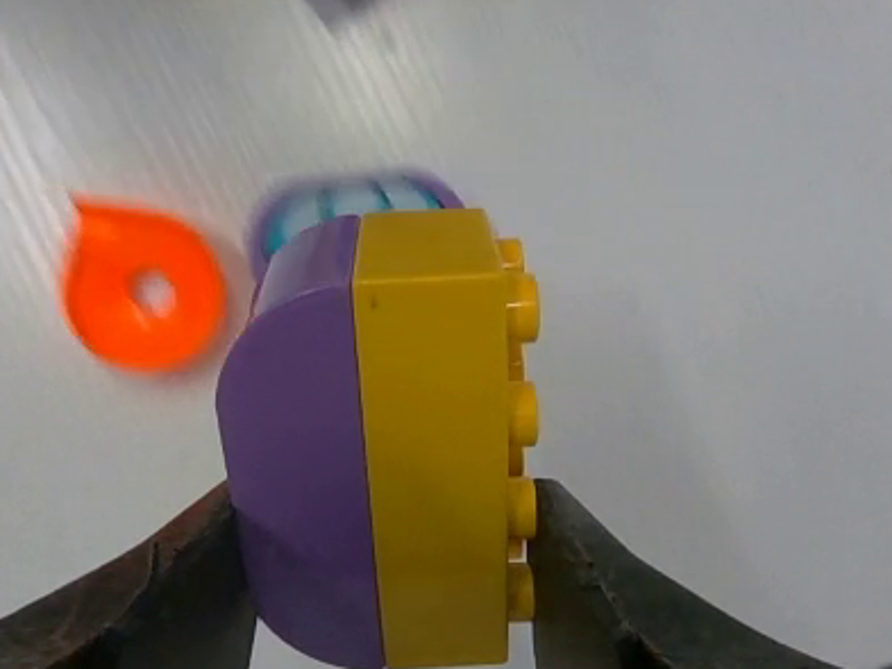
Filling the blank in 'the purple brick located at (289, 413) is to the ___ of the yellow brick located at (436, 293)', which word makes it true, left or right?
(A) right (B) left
(B) left
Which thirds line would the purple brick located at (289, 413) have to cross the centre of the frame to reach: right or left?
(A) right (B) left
(A) right
